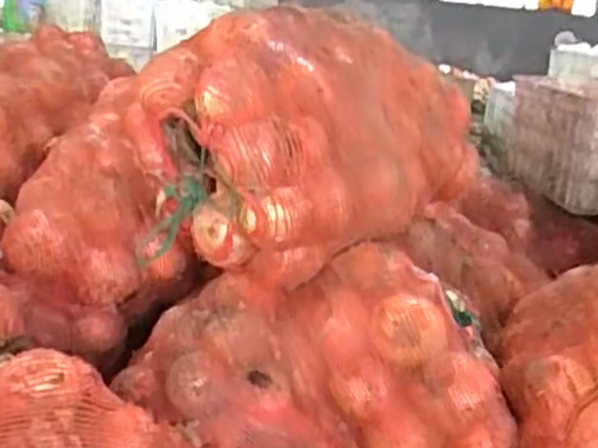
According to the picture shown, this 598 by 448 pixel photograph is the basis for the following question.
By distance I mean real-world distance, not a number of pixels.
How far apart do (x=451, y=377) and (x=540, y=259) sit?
1101 mm

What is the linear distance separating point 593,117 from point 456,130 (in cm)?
57.9

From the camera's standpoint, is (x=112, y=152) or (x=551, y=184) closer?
(x=112, y=152)

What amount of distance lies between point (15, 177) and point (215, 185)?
0.502 m

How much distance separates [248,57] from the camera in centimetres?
96.4

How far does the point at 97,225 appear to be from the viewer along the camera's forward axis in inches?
42.58

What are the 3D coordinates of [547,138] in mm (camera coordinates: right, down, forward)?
(611, -210, 2005)

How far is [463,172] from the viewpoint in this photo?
141.4cm

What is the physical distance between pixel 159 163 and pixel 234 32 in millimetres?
184

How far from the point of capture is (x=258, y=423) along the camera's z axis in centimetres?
92.7

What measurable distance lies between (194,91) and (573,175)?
116.0 cm

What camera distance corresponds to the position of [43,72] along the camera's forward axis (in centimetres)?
144.6

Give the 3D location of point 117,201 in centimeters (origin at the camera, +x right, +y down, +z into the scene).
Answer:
(-24.8, -3.0, 109.6)

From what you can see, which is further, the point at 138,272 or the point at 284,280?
the point at 138,272

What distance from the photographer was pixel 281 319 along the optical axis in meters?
0.993

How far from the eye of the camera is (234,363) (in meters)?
0.961

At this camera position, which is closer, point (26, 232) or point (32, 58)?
point (26, 232)

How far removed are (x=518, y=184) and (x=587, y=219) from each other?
0.592 ft

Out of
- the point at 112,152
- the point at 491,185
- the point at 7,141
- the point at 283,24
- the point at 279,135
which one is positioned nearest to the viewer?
the point at 279,135

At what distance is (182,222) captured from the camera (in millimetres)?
971

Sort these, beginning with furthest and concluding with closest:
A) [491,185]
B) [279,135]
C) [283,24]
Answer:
1. [491,185]
2. [283,24]
3. [279,135]

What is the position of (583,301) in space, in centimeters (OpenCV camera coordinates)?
(36.6, 9.9, 104.6)

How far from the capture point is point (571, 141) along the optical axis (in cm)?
185.3
